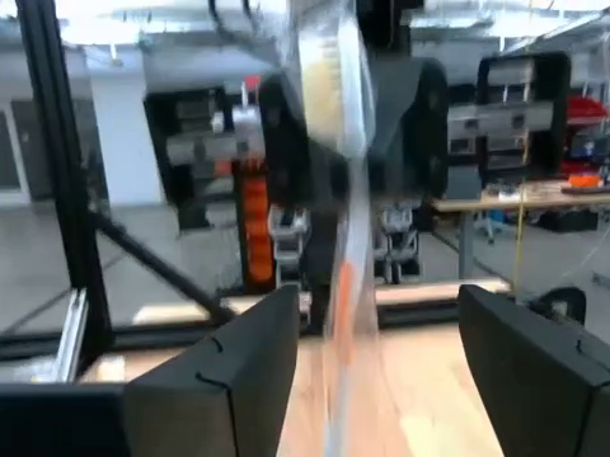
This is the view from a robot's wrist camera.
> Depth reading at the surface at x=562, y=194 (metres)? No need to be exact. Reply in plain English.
That's 2.2 m.
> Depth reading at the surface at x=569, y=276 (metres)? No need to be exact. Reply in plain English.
That's 3.0 m.
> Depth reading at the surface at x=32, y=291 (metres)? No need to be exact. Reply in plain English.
That's 3.1 m.
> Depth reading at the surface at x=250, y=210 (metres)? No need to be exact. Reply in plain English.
That's 2.6 m.
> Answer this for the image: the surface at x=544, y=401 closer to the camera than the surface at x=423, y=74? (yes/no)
yes
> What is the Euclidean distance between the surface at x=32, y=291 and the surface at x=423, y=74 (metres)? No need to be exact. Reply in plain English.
It's about 3.6 m.
